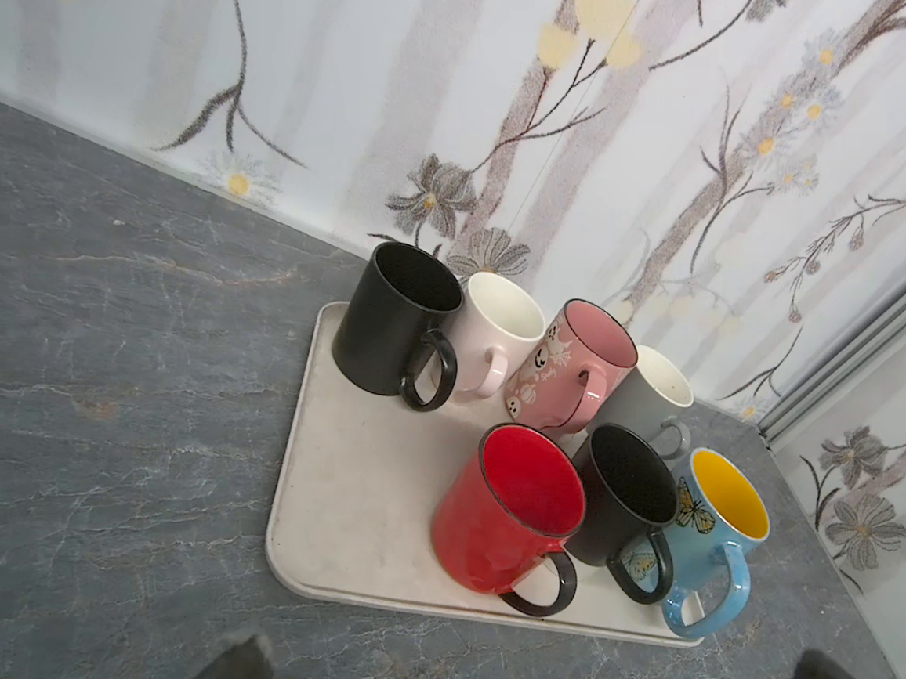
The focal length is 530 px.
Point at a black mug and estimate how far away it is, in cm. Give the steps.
Location: (386, 352)
Endpoints: (381, 394), (437, 260)
Apparent size = √((437 − 381)² + (394 − 260)²) = 145 px
Physical size ≈ 12.0 cm
Depth = focal length × physical size ÷ apparent size = 530 × 12.0 ÷ 145 = 43.9 cm
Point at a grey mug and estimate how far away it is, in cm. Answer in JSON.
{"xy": [647, 405], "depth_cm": 53.1}
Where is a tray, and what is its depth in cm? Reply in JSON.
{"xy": [376, 460], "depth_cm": 40.9}
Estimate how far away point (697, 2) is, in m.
0.53
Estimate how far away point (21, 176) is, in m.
0.40
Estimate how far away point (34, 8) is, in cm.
44.3
